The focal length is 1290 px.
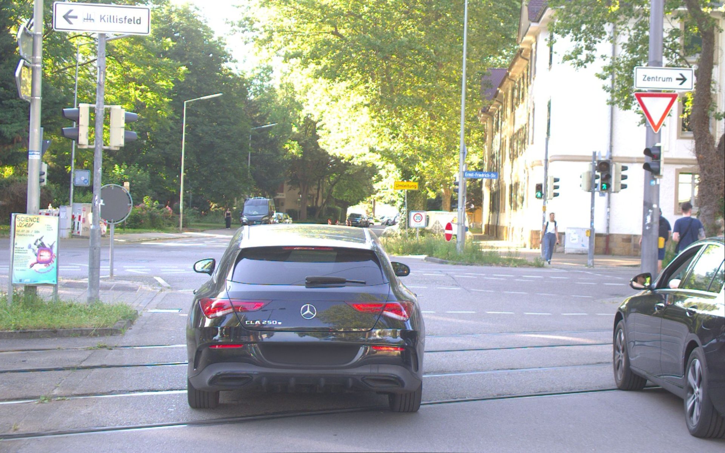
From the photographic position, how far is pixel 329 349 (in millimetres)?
8773

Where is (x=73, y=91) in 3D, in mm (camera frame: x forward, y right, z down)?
(56411, -12508, -5628)

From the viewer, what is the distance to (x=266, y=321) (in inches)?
345

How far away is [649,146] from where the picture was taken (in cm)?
5096

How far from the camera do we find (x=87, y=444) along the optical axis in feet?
27.6

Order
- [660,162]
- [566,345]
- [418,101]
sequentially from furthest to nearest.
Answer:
[418,101] > [660,162] > [566,345]

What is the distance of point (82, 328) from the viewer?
14.8 meters

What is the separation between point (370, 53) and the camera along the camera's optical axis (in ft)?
198

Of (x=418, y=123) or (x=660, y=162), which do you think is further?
(x=418, y=123)

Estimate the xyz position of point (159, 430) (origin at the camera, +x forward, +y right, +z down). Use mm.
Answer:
(9154, -1416, 1468)

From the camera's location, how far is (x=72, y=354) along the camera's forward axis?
43.2 ft

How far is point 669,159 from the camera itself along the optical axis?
50769mm

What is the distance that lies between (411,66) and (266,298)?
4783 cm

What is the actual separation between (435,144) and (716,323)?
1853 inches

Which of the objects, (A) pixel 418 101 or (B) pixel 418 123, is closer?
(A) pixel 418 101

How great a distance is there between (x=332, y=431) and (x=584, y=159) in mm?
43350

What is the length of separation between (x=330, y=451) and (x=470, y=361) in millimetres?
5493

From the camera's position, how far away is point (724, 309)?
29.2ft

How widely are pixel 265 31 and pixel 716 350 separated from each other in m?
52.4

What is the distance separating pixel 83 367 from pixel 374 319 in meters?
4.26

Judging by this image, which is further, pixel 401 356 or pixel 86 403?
pixel 86 403

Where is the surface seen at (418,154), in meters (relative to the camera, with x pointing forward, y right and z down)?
(55.42, 2.51, -2.85)

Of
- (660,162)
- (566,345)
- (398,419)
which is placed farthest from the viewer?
(660,162)
